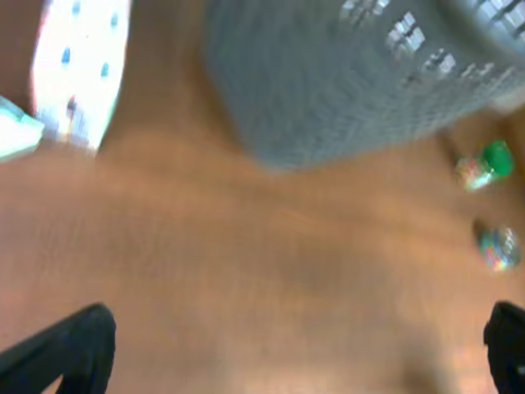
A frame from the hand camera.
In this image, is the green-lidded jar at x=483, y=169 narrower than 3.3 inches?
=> yes
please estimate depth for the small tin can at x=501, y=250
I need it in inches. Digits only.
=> 25.2
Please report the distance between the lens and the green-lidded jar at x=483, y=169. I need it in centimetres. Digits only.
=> 67.2
